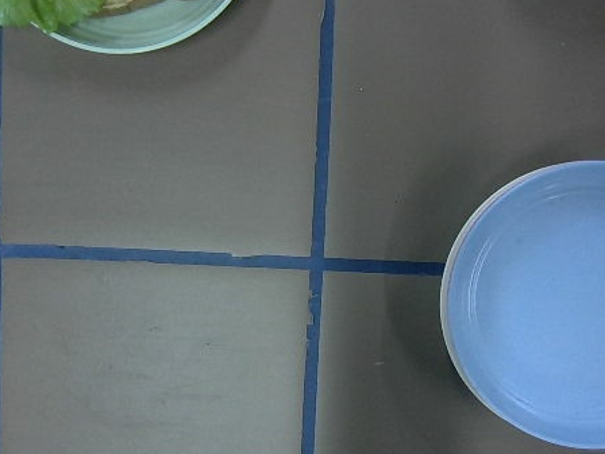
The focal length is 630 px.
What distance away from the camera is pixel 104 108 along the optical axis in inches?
18.59

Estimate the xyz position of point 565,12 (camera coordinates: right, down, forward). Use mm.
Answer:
(194, -158, 459)

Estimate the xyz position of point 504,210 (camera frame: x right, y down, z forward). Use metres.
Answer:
(0.145, -0.012, 0.445)

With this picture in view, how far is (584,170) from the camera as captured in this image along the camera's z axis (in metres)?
0.43

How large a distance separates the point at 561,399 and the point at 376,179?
0.22 metres

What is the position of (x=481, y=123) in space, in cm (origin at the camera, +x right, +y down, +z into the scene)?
(13.3, -7.7, 46.4)

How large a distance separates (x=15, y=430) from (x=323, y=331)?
24.6cm

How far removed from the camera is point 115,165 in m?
0.47

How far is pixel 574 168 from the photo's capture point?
0.43 metres

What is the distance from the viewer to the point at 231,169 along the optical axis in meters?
0.47

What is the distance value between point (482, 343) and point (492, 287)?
4.3 cm

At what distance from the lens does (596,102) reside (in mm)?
461

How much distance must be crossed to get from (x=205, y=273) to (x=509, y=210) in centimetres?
22.9

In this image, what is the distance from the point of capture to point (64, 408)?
1.576 ft

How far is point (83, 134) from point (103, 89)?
0.04m

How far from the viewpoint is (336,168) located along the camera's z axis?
46.9 centimetres

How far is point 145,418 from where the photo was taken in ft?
1.57
